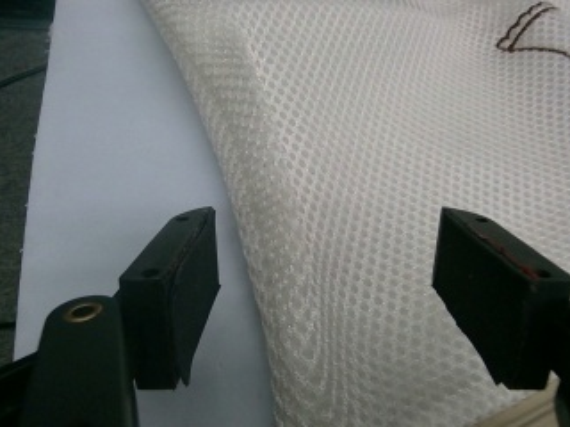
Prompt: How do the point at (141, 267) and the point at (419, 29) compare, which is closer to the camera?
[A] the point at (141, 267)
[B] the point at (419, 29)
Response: A

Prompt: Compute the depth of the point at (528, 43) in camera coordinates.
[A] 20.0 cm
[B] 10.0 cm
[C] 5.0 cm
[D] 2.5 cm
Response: A

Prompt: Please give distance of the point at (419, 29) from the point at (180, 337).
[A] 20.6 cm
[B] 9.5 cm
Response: A

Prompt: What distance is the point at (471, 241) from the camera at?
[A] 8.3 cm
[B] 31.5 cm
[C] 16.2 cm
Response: A

